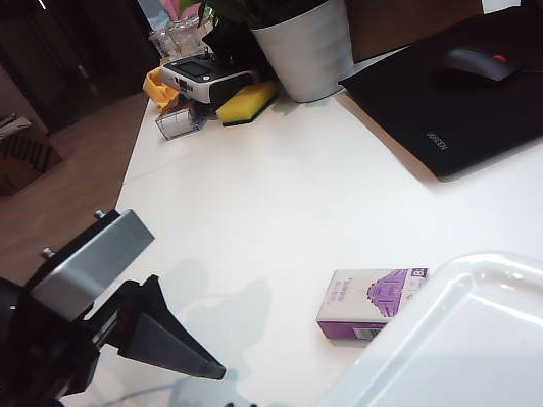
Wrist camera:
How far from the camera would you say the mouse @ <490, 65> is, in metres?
0.523
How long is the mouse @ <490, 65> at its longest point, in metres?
0.088
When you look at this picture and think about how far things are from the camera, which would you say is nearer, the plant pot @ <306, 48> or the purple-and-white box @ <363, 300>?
purple-and-white box
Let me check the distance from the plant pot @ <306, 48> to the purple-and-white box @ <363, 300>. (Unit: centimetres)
50.8
